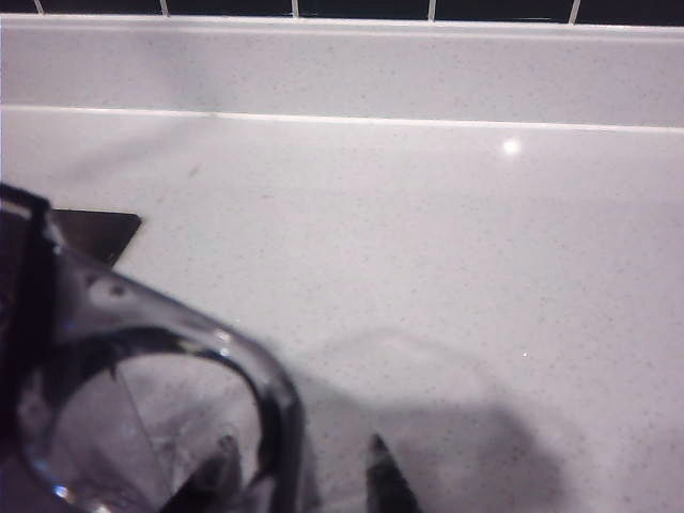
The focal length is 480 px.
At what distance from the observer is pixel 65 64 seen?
29.8 centimetres

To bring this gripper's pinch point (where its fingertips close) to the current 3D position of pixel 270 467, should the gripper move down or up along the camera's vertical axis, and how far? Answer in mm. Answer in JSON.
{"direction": "down", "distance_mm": 25}

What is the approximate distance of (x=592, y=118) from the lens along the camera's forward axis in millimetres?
291

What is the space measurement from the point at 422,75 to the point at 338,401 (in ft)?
0.66

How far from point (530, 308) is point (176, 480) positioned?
0.14 meters

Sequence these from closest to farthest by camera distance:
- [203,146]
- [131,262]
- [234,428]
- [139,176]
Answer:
[234,428] → [131,262] → [139,176] → [203,146]

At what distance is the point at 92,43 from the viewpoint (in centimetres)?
28.8

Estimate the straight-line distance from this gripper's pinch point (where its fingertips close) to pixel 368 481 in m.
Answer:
0.06

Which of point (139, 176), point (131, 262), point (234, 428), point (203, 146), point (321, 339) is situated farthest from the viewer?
point (203, 146)

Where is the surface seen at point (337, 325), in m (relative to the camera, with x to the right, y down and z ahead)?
(-0.004, 0.027, 0.184)

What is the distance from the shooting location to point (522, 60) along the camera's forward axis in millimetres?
273

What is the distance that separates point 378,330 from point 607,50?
0.21 metres

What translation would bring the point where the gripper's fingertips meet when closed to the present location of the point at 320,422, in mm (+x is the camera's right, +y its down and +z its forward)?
(0, 16, 59)

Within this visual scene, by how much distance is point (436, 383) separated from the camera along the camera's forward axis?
165mm

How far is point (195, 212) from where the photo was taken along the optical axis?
0.24 metres

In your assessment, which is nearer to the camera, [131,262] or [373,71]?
[131,262]

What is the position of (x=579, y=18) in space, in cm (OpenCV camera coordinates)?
(12.7, -13.0, 26.7)

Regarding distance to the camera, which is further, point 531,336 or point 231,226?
point 231,226

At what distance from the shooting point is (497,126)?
0.30 meters

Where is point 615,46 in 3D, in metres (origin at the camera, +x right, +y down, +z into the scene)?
(0.144, -0.113, 0.264)

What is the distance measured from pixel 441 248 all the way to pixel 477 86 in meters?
0.12

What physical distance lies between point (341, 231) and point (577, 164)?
0.464 ft

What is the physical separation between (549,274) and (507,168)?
0.08 m

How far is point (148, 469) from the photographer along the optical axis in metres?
0.14

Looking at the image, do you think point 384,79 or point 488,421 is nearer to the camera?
point 488,421

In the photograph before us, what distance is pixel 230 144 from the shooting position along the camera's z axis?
28.8 cm

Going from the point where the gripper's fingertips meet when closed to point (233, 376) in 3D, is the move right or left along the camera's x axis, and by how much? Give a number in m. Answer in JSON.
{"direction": "left", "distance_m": 0.030}
